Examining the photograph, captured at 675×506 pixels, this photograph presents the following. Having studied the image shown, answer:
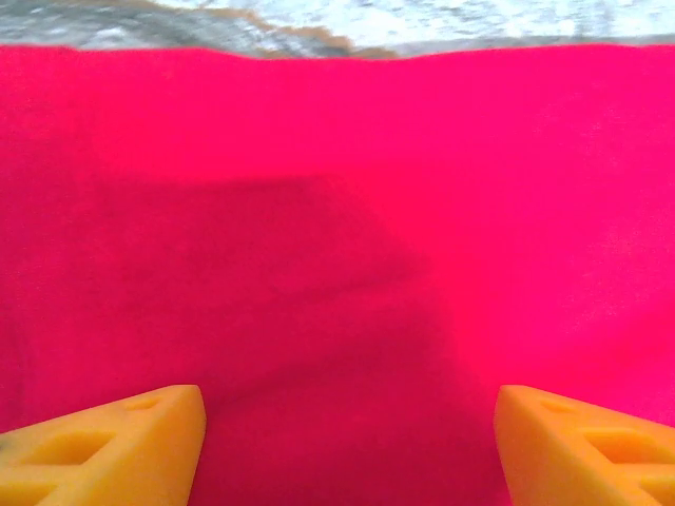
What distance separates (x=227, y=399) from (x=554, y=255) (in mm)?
91

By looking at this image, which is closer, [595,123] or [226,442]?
[226,442]

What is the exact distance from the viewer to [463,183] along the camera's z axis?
10.7 cm

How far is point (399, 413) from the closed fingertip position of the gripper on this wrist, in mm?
15

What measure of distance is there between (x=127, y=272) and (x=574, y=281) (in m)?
0.11

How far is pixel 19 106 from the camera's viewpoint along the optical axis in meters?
0.09

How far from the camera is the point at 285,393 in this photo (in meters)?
0.10

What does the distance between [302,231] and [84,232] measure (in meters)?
0.05

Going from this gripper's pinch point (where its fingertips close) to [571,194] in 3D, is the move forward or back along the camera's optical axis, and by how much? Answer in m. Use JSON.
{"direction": "forward", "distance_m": 0.019}

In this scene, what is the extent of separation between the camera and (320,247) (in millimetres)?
100

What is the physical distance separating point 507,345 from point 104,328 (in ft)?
0.32

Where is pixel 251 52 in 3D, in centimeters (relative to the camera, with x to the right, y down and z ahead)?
(-2.2, -4.8, 9.8)

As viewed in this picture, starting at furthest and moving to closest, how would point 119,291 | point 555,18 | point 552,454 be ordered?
1. point 555,18
2. point 119,291
3. point 552,454

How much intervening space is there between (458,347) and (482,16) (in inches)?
3.45

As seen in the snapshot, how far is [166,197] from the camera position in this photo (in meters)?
0.09

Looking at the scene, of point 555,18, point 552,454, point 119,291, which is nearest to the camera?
point 552,454

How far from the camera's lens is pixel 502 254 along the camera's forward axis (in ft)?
0.35

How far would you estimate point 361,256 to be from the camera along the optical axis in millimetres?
101

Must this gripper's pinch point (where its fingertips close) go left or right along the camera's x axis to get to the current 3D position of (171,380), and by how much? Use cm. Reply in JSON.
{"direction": "left", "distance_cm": 4.0}

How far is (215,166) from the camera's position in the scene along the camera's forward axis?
0.10 metres

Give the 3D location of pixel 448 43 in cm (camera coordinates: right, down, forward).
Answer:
(2.8, -5.5, 10.8)

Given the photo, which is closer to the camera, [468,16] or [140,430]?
[140,430]

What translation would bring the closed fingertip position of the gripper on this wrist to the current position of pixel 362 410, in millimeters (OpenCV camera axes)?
(3, 3, 6)

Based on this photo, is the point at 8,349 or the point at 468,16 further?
the point at 468,16

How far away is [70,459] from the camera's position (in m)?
0.07

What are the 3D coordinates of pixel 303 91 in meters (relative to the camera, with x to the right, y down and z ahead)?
(-0.010, -0.040, 0.100)

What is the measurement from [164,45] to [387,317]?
83mm
